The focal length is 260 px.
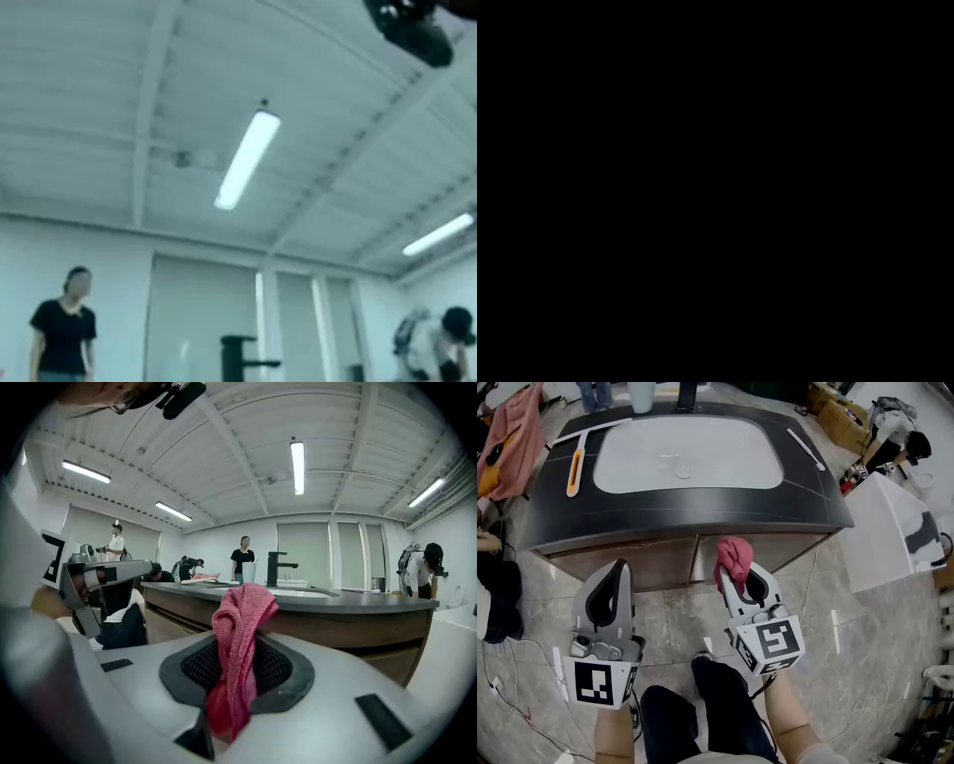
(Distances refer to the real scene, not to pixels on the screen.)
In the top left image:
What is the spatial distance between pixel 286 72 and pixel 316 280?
10.349ft

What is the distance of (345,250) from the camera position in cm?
419.0

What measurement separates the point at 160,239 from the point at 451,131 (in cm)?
369.6

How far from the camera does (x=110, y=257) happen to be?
319.2 centimetres

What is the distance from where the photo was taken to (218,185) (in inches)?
121.06

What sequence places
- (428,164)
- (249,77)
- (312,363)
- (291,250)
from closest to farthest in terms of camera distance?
1. (249,77)
2. (428,164)
3. (312,363)
4. (291,250)

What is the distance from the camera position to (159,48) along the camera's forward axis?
70.04 inches

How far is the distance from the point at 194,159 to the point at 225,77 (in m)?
0.701

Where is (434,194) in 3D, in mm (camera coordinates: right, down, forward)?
(2559, -105, 2945)

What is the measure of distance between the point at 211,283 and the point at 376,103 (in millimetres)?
2892

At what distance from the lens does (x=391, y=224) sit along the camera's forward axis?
3.511 m

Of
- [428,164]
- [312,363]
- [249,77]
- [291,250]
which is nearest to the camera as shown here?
[249,77]

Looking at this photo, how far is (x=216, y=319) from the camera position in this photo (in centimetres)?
314.0

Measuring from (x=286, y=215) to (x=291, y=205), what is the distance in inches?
9.18

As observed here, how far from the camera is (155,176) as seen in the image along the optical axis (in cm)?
295.8

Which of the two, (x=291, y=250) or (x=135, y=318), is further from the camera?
(x=291, y=250)

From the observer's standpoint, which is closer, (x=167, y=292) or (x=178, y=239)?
(x=167, y=292)

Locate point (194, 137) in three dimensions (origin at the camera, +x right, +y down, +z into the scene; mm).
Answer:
(-410, -503, 2558)

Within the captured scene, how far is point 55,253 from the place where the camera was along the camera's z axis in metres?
2.969

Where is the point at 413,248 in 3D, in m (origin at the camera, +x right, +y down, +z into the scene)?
(2.649, 0.749, 3.364)

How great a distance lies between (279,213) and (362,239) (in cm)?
161.1

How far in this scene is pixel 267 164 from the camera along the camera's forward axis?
9.190ft
